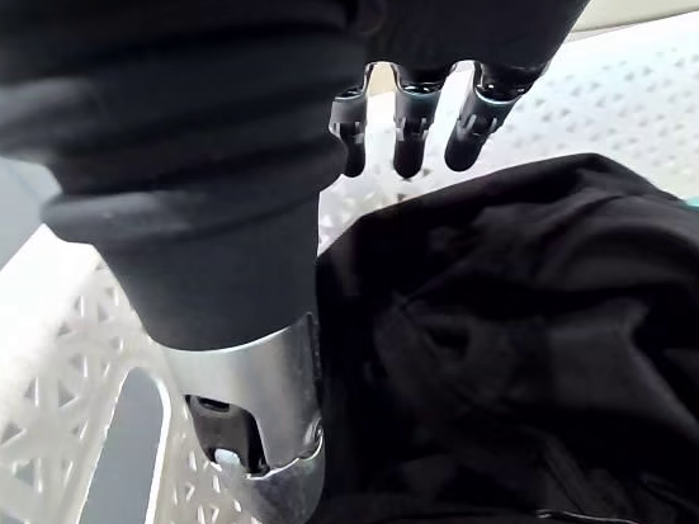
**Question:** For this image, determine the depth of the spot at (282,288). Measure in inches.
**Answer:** 2.5 in.

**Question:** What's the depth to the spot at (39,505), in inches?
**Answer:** 2.7 in.

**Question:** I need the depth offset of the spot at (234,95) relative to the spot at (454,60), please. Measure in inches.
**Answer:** -1.1 in.

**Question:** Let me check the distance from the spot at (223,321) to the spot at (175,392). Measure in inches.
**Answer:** 3.2 in.

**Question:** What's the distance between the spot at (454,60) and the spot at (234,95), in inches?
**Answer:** 1.9 in.

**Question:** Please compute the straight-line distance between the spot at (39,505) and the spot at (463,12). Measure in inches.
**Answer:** 4.5 in.

